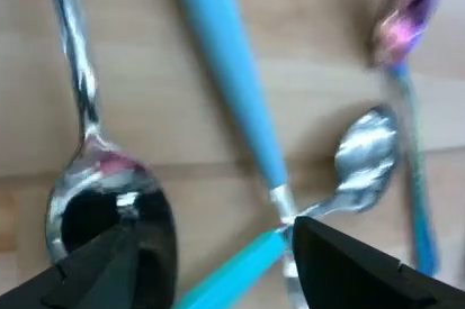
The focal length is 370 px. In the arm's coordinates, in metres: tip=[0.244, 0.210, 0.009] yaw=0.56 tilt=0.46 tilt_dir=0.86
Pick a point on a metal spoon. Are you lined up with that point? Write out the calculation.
Metal spoon: at (106, 206)
Going straight down, the gripper lands at: (185, 209)
Gap right in the picture ≈ -0.030 m
Gap up in the picture ≈ 0.008 m
Picture right, in the arm's axes = (cos(yaw), sin(yaw)) = (cos(0.56), sin(0.56)) = (0.847, 0.531)
Picture up, in the arm's axes = (-sin(yaw), cos(yaw)) = (-0.531, 0.847)
Move = gap right × picture right + gap up × picture up = -0.030 × (0.847, 0.531) + 0.008 × (-0.531, 0.847) = (-0.030, -0.009) m
Target = tip + move = (0.244, 0.210) + (-0.030, -0.009) = (0.214, 0.201) m
Length of the move = √((-0.030)² + (-0.009)²) = 0.031 m
Lined up (within 0.02 m)? 0.031 ≥ 0.02, so no
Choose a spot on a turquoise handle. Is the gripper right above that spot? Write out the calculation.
Turquoise handle: at (217, 292)
Going straight down, the gripper lands at: (185, 209)
Gap right in the picture ≈ 0.006 m
Gap up in the picture ≈ -0.026 m
Picture right, in the arm's axes = (cos(yaw), sin(yaw)) = (cos(0.56), sin(0.56)) = (0.847, 0.531)
Picture up, in the arm's axes = (-sin(yaw), cos(yaw)) = (-0.531, 0.847)
Move = gap right × picture right + gap up × picture up = 0.006 × (0.847, 0.531) + (-0.026) × (-0.531, 0.847) = (0.019, -0.019) m
Target = tip + move = (0.244, 0.210) + (0.019, -0.019) = (0.263, 0.191) m
Length of the move = √(0.019² + (-0.019)²) = 0.027 m
Lined up (within 0.02 m)? 0.027 ≥ 0.02, so no
